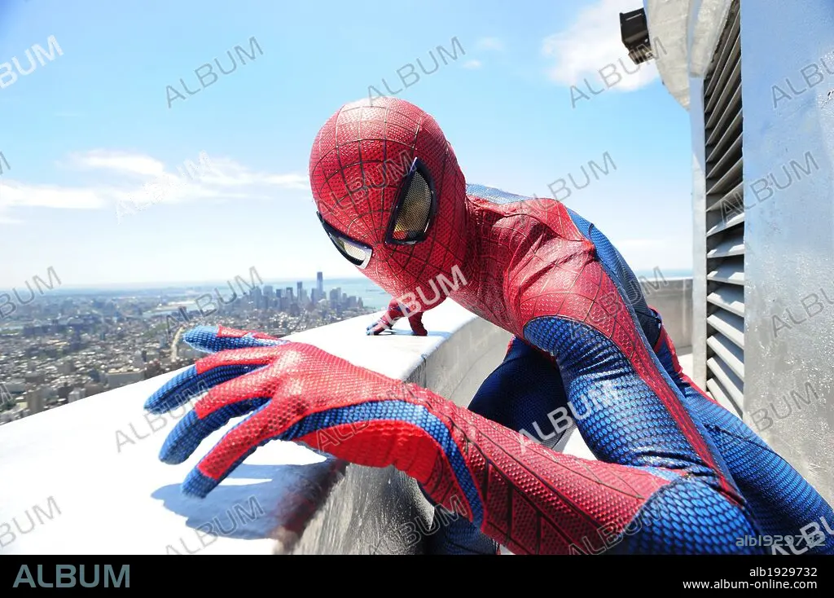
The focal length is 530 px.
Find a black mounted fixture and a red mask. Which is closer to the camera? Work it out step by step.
Black mounted fixture: at (636, 36), depth ≈ 217.4 cm
Red mask: at (391, 192), depth ≈ 54.1 cm
Depths: 54.1 < 217.4
Answer: red mask
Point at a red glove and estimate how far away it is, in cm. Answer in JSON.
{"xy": [393, 318], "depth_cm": 112.3}
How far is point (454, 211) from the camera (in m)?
0.594
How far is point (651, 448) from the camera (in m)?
0.439
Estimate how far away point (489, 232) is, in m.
0.608
